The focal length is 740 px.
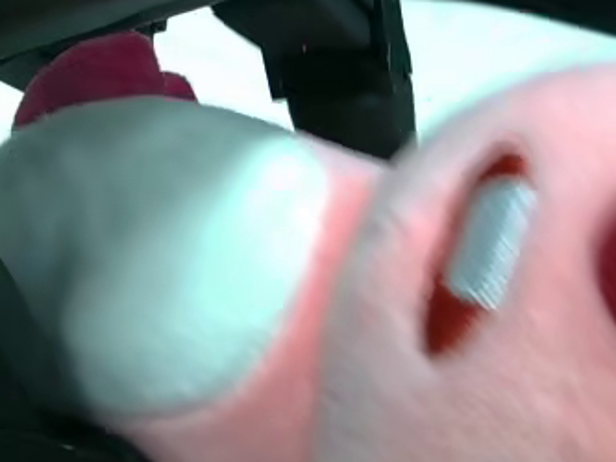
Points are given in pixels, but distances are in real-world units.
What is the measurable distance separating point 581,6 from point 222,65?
1.577ft

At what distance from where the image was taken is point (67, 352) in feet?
0.284

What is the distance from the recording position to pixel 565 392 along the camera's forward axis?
0.064 m

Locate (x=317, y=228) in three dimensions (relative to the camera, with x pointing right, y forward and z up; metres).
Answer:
(0.001, 0.084, 0.000)

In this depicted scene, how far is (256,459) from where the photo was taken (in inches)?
3.20

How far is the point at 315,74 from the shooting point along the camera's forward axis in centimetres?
14.0

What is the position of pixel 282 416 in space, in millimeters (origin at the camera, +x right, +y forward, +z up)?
(-3, 80, -20)

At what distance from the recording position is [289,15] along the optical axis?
0.402ft

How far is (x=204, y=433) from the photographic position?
0.082 meters

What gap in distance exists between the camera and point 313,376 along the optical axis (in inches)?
3.14

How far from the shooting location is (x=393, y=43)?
0.140 meters

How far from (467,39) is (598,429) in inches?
15.03

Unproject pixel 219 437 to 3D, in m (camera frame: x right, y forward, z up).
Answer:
(-0.010, 0.082, -0.022)

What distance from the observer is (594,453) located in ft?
0.203
